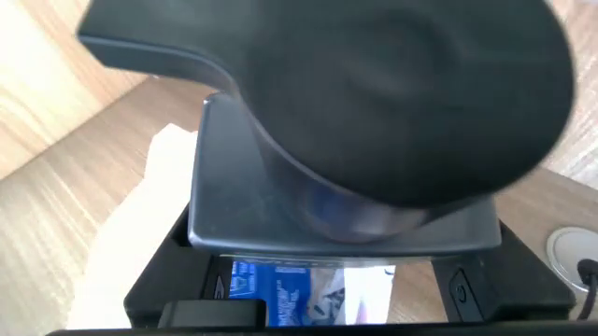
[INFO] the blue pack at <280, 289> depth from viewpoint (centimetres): 24
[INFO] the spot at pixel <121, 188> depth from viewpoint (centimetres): 37
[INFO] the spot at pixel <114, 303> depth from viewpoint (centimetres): 26
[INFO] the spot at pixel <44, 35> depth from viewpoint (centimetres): 39
